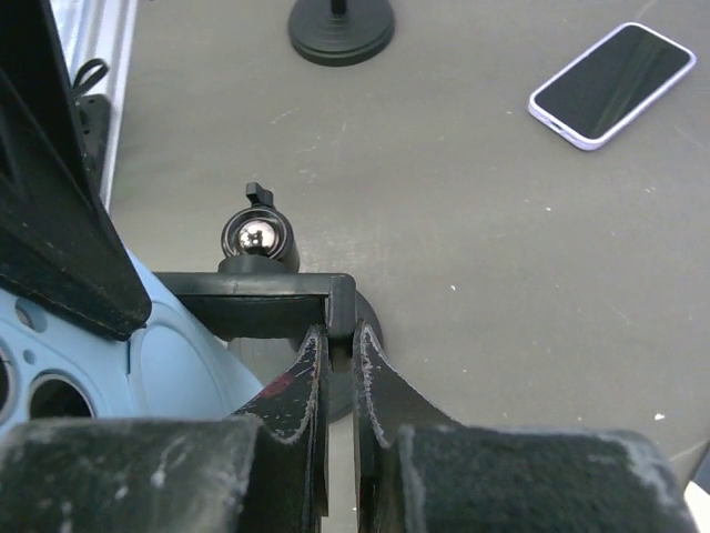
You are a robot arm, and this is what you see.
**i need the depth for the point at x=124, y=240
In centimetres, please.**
Approximately 37.5 centimetres.

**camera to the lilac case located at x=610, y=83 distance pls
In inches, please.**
It's roughly 15.3 inches from the lens.

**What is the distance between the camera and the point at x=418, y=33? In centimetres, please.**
Roughly 44.6 centimetres.

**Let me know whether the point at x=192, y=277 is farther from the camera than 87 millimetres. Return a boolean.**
True

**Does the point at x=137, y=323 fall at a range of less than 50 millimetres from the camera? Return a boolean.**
False

